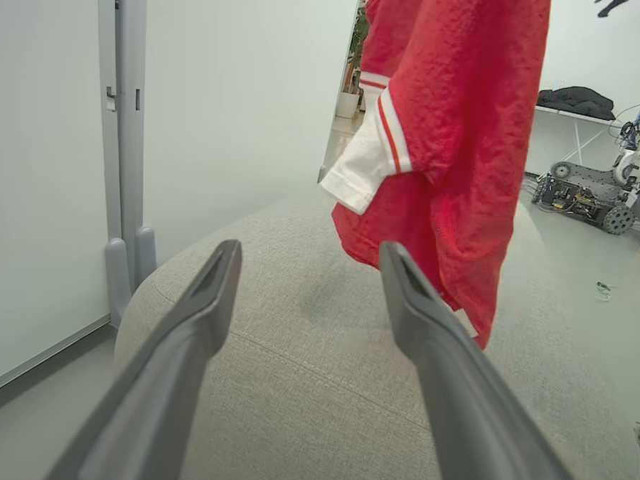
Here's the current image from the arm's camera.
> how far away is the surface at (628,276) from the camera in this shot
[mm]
Maybe 1791 millimeters.
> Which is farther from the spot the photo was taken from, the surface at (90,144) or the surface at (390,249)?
That's the surface at (90,144).
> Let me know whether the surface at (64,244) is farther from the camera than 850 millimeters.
nope
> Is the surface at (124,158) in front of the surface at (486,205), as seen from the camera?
nope
